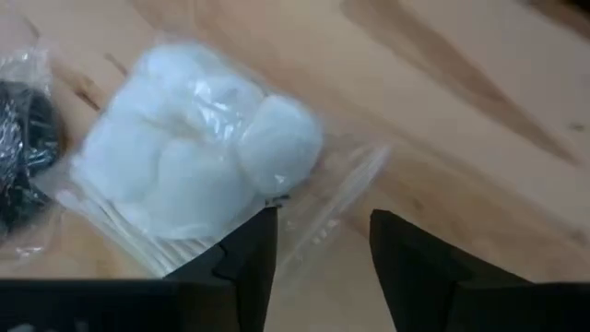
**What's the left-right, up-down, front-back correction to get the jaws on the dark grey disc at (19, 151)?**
left by 13.4 cm; up by 1.6 cm; forward by 3.1 cm

